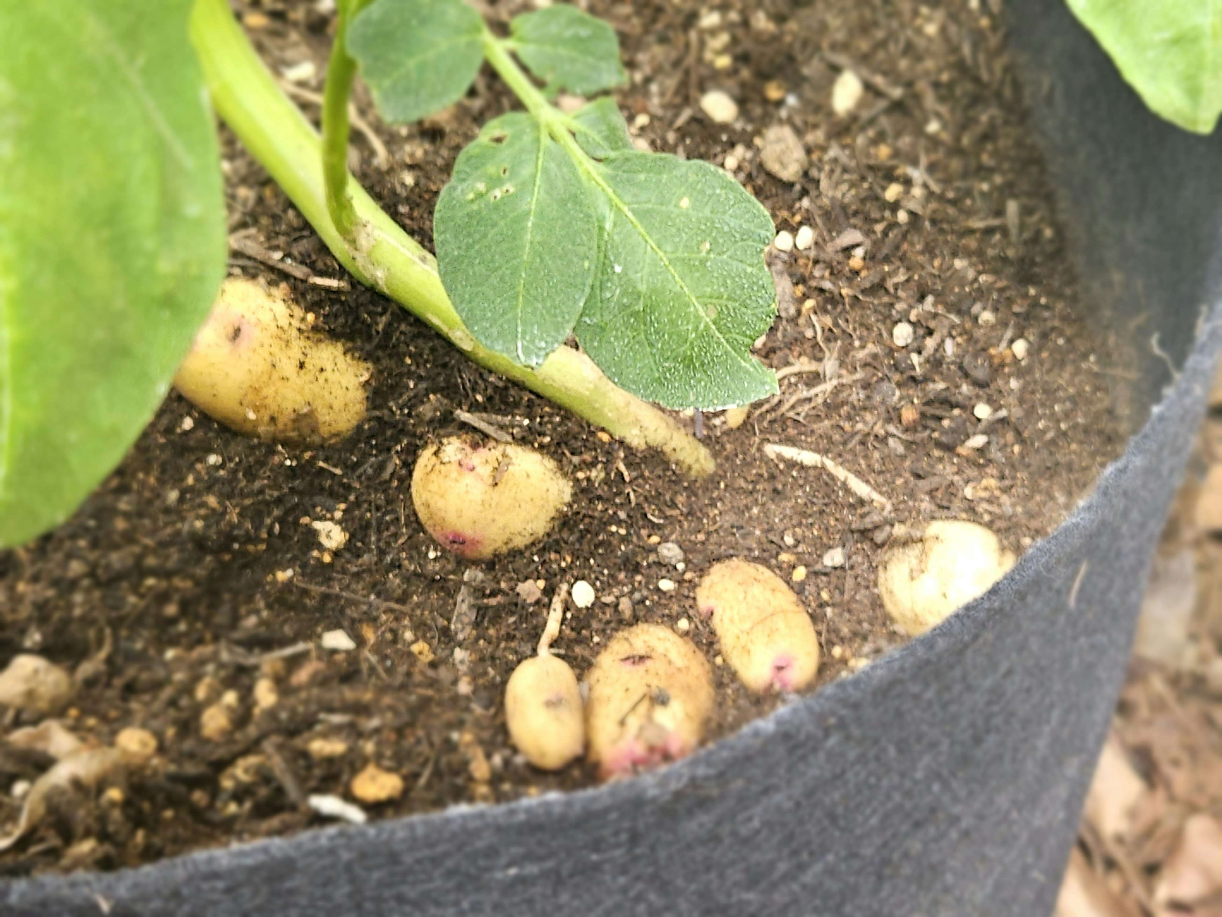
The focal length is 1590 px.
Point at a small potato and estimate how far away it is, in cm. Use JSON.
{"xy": [271, 371], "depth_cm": 43.5}
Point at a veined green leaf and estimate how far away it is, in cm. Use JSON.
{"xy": [681, 282], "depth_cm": 40.4}
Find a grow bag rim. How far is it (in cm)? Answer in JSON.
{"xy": [753, 730], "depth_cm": 37.1}
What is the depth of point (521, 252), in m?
0.393
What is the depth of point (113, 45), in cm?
33.6
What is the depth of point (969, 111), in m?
0.500
